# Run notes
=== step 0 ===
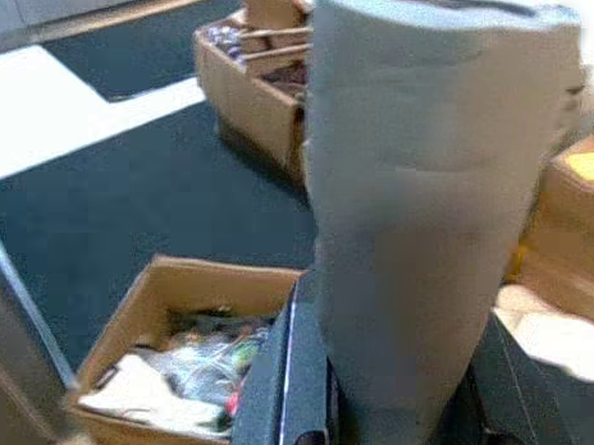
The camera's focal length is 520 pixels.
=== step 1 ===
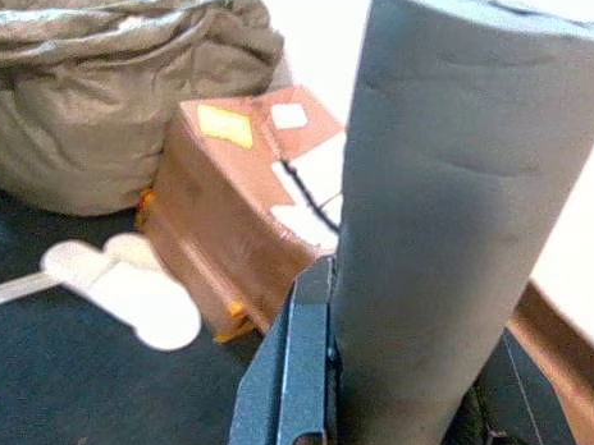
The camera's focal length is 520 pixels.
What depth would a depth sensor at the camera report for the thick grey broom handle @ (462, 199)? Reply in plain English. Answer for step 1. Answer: Measured from the camera, the thick grey broom handle @ (462, 199) is 5.4 centimetres away.
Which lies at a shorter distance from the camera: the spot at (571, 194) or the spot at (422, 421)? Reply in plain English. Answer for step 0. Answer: Measured from the camera, the closer of the spot at (571, 194) and the spot at (422, 421) is the spot at (422, 421).
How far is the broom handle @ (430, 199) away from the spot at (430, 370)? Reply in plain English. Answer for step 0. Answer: Taking depth into account, the broom handle @ (430, 199) and the spot at (430, 370) are 2.2 centimetres apart.
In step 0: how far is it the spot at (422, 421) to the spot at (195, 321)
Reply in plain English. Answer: distance from the spot at (422, 421) to the spot at (195, 321) is roughly 98.6 centimetres
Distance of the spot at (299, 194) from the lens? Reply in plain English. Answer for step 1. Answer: The camera's distance to the spot at (299, 194) comes out to 89.4 centimetres.
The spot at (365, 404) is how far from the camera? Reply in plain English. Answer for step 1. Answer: The depth at the spot at (365, 404) is 7.2 centimetres.
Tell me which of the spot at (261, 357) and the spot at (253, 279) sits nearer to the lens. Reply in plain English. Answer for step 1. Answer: Between the spot at (261, 357) and the spot at (253, 279), the one more in the foreground is the spot at (261, 357).
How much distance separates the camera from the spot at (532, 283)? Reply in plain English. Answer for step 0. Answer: From where the picture was taken, the spot at (532, 283) is about 106.9 centimetres away.
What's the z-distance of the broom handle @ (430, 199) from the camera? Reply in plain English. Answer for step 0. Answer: The depth of the broom handle @ (430, 199) is 6.2 centimetres.
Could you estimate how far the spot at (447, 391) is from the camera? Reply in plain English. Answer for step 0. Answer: The distance from the camera to the spot at (447, 391) is 7.1 centimetres.
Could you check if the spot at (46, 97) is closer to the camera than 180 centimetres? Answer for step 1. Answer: yes
